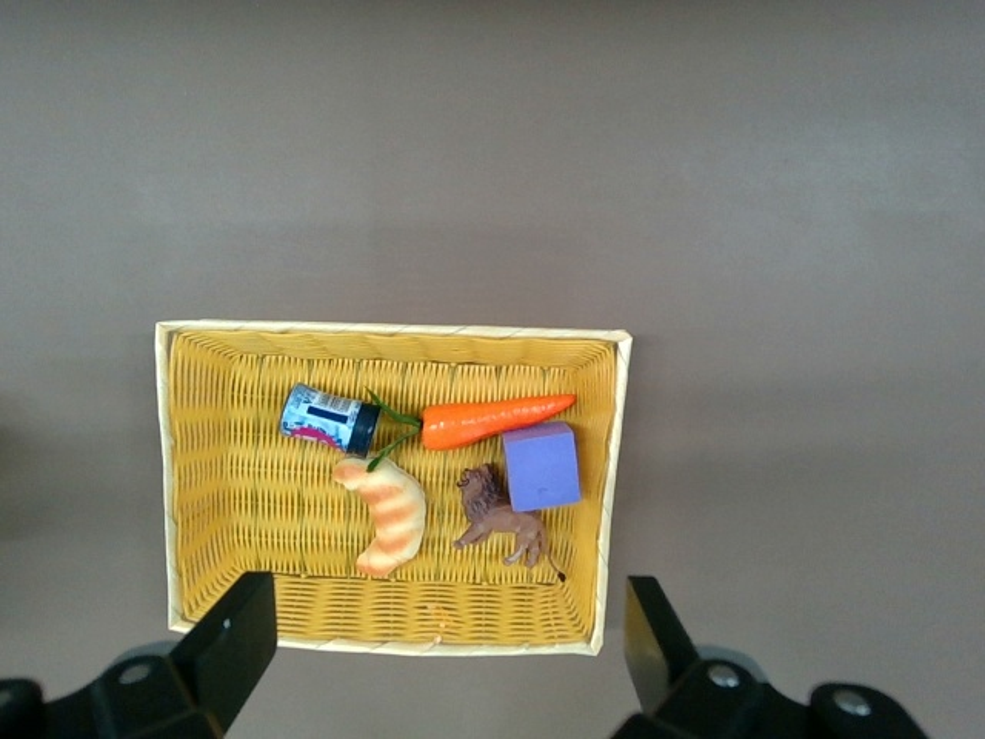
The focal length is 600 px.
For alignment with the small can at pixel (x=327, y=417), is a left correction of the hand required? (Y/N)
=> Y.
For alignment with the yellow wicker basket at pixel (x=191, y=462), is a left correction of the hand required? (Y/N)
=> Y.
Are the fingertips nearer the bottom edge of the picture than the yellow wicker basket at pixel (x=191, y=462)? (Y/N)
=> Y.
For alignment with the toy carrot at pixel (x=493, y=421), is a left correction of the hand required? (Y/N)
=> N.
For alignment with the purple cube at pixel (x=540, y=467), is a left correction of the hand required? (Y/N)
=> N.
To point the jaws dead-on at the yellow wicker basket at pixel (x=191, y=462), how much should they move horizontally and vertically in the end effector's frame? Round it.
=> Left: 0.26 meters; down: 0.06 meters.
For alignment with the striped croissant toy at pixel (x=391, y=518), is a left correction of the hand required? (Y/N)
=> Y.
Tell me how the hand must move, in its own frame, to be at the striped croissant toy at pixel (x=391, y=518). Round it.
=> Left: 0.08 meters; down: 0.11 meters; forward: 0.36 meters.
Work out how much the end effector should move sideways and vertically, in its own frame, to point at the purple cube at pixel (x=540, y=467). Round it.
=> Right: 0.05 meters; down: 0.06 meters.
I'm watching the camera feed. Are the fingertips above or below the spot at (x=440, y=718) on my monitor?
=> Above.
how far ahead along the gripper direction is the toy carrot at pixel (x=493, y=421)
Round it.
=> Roughly 0.37 meters.
